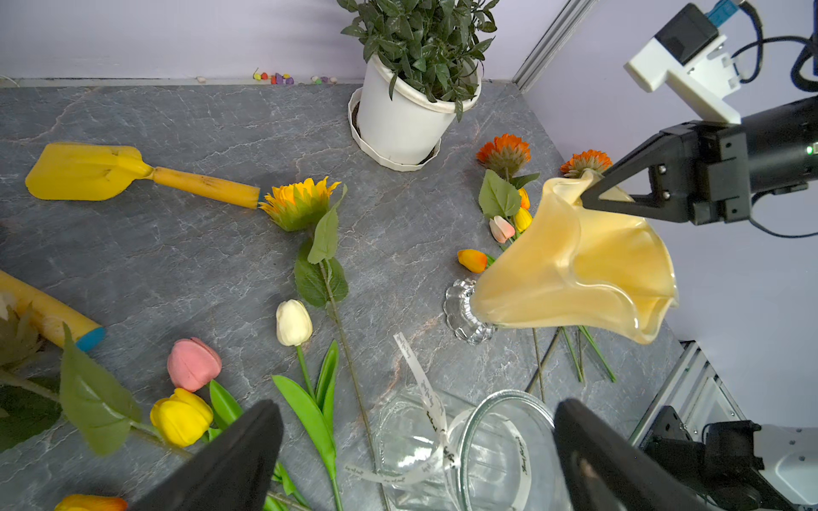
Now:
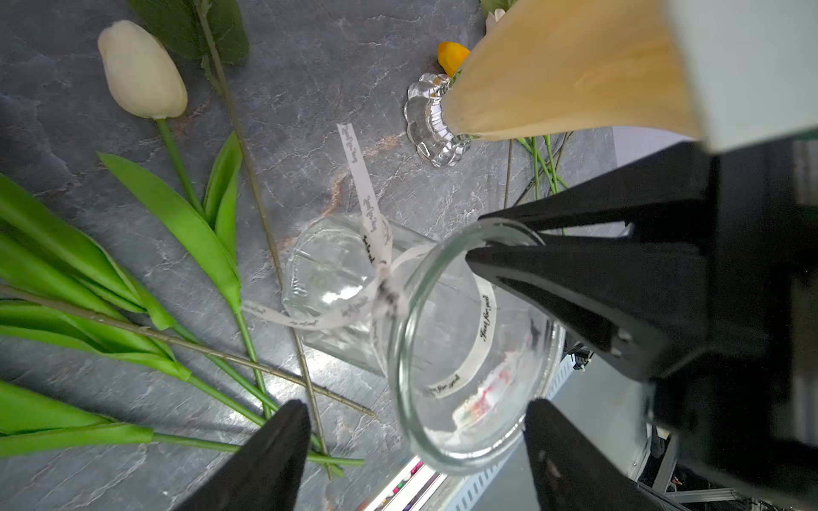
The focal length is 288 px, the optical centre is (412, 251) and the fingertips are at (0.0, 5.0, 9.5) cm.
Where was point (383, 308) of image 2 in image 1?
[449, 464]
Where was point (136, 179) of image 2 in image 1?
[286, 387]
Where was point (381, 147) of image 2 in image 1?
[427, 328]
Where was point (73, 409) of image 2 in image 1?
out of view
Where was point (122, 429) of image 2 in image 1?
out of view
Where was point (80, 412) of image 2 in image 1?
out of view
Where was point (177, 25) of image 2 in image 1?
[314, 291]
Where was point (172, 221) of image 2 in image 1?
[300, 411]
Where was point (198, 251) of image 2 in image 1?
[313, 431]
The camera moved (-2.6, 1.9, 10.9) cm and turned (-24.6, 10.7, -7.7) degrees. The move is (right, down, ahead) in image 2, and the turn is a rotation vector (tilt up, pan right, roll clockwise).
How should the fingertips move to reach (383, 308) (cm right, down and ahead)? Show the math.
In image 1: (449, 464)
Lens distortion: small
With the camera's turn undone = (449, 464) rotated by (24.6, -10.7, 7.7) degrees = (376, 311)
Shift in x = 376 - 383 = -7 px, too small to triangulate
Depth: about 10.6 cm
Right of the camera = (x - centre x) * depth / focal length = (383 - 412) * 10.6 / 288 = -1.1 cm
Down from the camera = (y - centre y) * depth / focal length = (308 - 251) * 10.6 / 288 = 2.1 cm
From the fingertips = (right, down, depth) - fingertips = (-1.1, 2.1, 10.6) - (0.0, 5.0, 9.5) = (-1.1, -2.9, 1.1) cm
If I closed now, would that point be between the fingertips? no
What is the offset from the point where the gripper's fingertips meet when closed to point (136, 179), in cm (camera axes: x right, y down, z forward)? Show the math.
In image 1: (286, 387)
Lens distortion: small
With the camera's turn undone = (286, 387) rotated by (24.6, -10.7, 7.7) degrees = (221, 240)
Shift in x = 221 - 136 = 85 px
Pixels from centre = 221 - 412 = -191 px
Depth = (focal length * move right - pixels from centre * move ahead) / shift = (288 * (-2.6) - (-191) * 10.9) / 85 = (-748.8 - (-2081.9)) / 85 = 1333.1 / 85 = 15.7 cm
Right of the camera: about -15.1 cm
Down from the camera: about -3.7 cm
From the fingertips = (right, down, depth) - fingertips = (-15.1, -3.7, 15.7) - (0.0, 5.0, 9.5) = (-15.1, -8.7, 6.2) cm
If I closed now, would that point be between the fingertips? no
